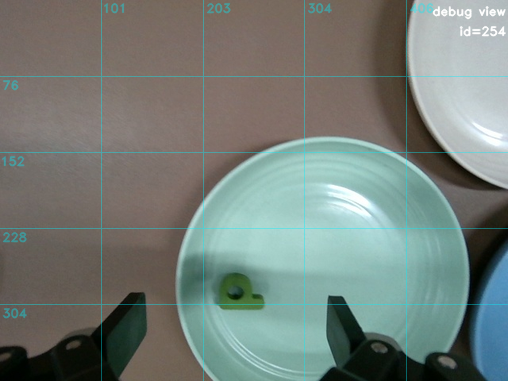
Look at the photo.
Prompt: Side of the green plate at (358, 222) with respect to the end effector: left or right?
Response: Right, judging by the image.

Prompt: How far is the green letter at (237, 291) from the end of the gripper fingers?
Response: roughly 5.8 centimeters

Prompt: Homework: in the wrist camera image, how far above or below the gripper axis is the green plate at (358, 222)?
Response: Nudge it 3.6 centimeters up.

